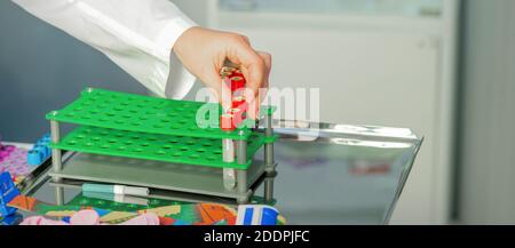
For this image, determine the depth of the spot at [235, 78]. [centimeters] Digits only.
132
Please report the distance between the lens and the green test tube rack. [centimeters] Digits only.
138
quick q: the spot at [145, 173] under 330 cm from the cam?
Yes
